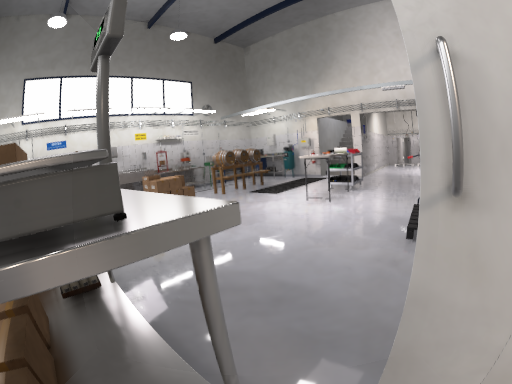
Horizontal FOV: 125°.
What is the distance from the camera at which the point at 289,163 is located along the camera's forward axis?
8.67 m

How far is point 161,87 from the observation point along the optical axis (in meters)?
6.94

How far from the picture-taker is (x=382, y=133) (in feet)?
32.67

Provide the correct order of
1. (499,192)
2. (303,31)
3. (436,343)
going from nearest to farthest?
(499,192)
(436,343)
(303,31)

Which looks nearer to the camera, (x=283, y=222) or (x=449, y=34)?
(x=449, y=34)

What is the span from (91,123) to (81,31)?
3.11 meters

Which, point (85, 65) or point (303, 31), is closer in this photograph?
point (85, 65)

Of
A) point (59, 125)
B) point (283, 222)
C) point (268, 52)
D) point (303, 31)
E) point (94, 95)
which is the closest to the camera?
point (283, 222)

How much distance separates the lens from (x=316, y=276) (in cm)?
172.9

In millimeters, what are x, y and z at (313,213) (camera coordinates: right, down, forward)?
(899, 336, 3575)

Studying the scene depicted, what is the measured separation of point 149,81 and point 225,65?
3.69 metres

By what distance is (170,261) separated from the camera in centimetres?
221.3

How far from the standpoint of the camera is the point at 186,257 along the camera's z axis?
2.30 m

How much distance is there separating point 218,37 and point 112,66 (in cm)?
462.0

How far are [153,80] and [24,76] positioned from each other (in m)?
4.31

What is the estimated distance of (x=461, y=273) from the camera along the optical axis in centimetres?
30.7

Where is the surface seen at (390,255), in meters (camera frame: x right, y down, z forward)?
(1.234, 0.583, 1.850)

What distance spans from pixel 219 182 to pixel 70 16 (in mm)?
8257

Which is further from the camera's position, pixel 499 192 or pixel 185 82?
pixel 185 82

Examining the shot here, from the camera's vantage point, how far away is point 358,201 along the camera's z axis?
4.04m

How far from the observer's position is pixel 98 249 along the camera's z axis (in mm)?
214

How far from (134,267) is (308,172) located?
7549 millimetres

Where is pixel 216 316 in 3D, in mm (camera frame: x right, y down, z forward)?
(-73, 230, 386)
